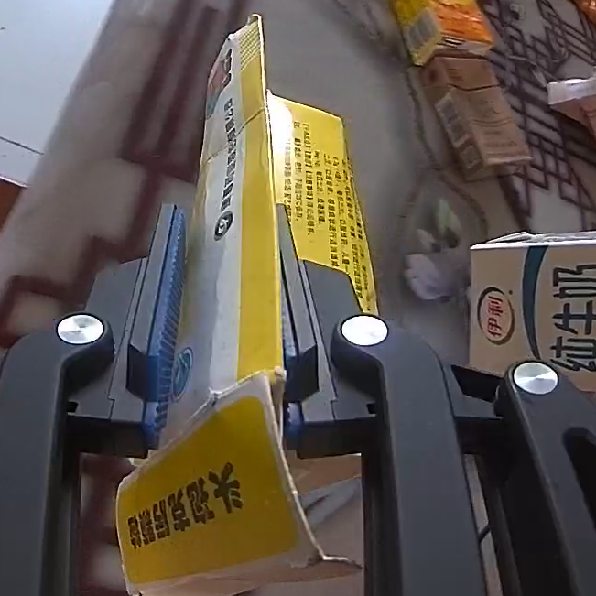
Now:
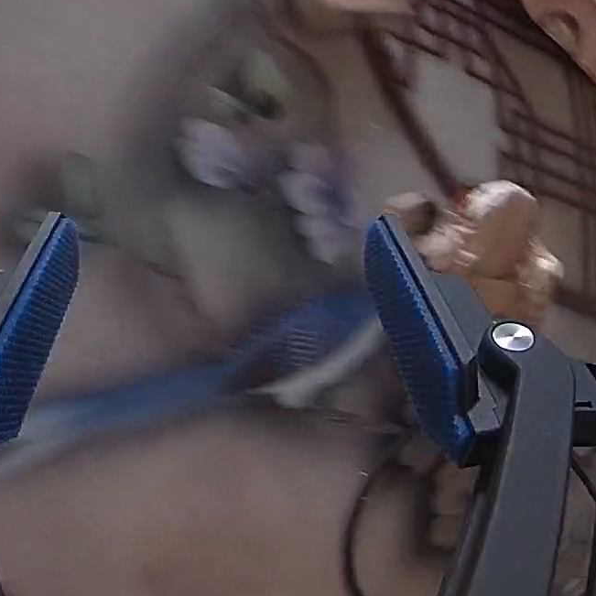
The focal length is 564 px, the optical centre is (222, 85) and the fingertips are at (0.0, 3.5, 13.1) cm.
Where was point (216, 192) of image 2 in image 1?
[429, 303]
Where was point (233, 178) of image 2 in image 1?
[437, 292]
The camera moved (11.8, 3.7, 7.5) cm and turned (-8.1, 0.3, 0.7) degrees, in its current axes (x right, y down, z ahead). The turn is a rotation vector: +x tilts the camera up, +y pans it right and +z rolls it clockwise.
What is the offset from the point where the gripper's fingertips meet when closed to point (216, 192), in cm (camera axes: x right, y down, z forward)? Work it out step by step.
Same point in image 1: (429, 303)
Lens distortion: too large to triangulate
Estimated depth ≈ 22.4 cm
Right of the camera = (x − centre x) × depth / focal length = (216 − 222) × 22.4 / 564 = -0.2 cm
Down from the camera = (y − centre y) × depth / focal length = (192 − 85) × 22.4 / 564 = 4.2 cm
Offset = (right, down, depth) − fingertips = (-0.2, 4.2, 22.4) − (0.0, 3.5, 13.1) = (-0.2, 0.7, 9.3) cm
Between the fingers? no
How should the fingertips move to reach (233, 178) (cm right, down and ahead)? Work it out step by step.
Same point in image 1: (437, 292)
Lens distortion: too large to triangulate
Estimated depth ≈ 22.9 cm
Right of the camera = (x − centre x) × depth / focal length = (233 − 222) × 22.9 / 564 = 0.4 cm
Down from the camera = (y − centre y) × depth / focal length = (178 − 85) × 22.9 / 564 = 3.8 cm
Offset = (right, down, depth) − fingertips = (0.4, 3.8, 22.9) − (0.0, 3.5, 13.1) = (0.4, 0.3, 9.8) cm
Between the fingers? no
